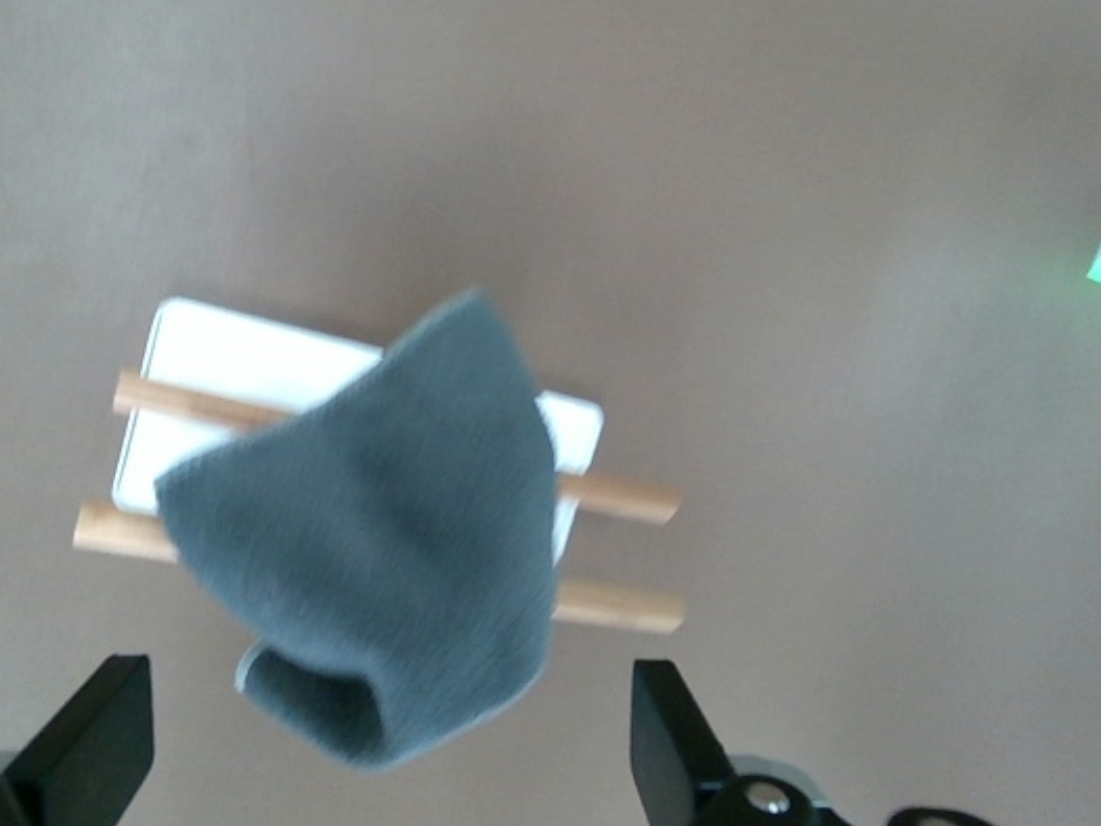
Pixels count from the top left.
### Tell me the width of the towel in the real world. Answer in millimetres. A rough figure will do. Reply in plain English.
The towel measures 102 millimetres across.

### For the white base plate and the towel, which is farther from the camera? Reply in plain English.
Of the pair the white base plate and the towel, the one farther out is the white base plate.

